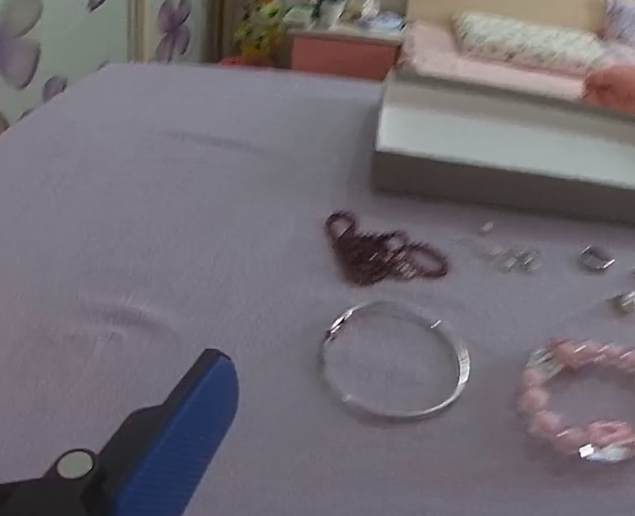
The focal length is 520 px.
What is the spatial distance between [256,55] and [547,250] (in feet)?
6.876

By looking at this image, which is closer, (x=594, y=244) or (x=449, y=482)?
(x=449, y=482)

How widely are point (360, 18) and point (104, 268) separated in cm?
204.1

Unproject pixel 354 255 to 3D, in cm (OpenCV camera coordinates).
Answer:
(2.1, -0.2, 29.5)

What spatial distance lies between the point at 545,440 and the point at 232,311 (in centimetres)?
15.8

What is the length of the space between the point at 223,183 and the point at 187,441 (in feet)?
0.929

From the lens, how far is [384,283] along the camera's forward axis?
0.916ft

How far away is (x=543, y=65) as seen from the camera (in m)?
1.739

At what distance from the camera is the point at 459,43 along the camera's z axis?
1.888m

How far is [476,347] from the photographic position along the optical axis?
0.241 meters

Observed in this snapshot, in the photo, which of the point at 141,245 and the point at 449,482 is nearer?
the point at 449,482

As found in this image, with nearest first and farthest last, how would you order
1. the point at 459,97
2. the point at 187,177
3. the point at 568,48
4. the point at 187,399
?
the point at 187,399
the point at 187,177
the point at 459,97
the point at 568,48

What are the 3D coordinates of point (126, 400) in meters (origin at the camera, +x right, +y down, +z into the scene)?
(-0.085, 0.062, 0.210)

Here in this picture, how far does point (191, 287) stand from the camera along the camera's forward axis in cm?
27.1

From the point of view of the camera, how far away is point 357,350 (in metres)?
0.240

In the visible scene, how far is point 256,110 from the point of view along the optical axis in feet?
1.543

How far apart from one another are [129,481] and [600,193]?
364 mm

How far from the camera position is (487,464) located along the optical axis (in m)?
0.188

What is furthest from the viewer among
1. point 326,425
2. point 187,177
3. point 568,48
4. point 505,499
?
point 568,48

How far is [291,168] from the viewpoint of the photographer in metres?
0.383

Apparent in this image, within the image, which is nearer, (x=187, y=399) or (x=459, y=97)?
(x=187, y=399)

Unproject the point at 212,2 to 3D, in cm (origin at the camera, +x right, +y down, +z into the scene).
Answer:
(-53.6, -111.9, 212.7)

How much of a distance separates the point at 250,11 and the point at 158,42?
1.897ft
